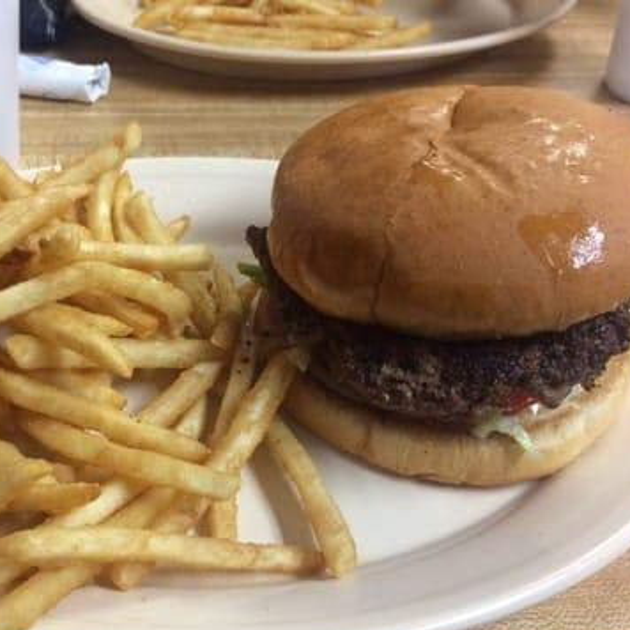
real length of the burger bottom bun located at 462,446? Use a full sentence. The span of the burger bottom bun located at 462,446 along its longest direction is 100 mm.
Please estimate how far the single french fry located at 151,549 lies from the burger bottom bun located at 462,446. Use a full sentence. The distance of the single french fry located at 151,549 from the burger bottom bun located at 462,446 is about 115 mm.
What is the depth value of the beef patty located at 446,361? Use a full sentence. The depth of the beef patty located at 446,361 is 444 mm.
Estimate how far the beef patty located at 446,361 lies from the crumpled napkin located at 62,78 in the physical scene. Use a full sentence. As the crow flies, the crumpled napkin located at 62,78 to the beef patty located at 446,361 is 335 mm.
